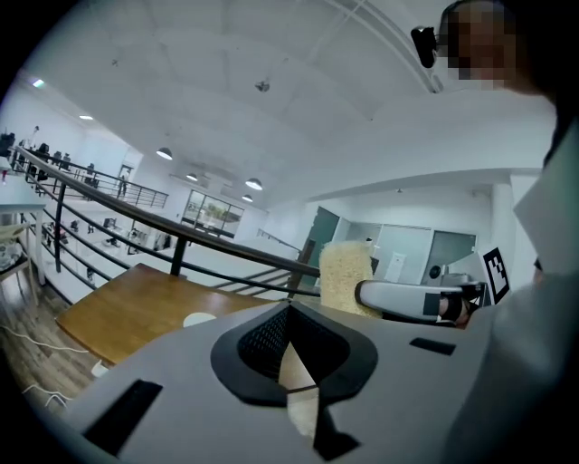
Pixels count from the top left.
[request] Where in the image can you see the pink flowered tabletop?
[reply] not in view
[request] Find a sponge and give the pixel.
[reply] 346,275
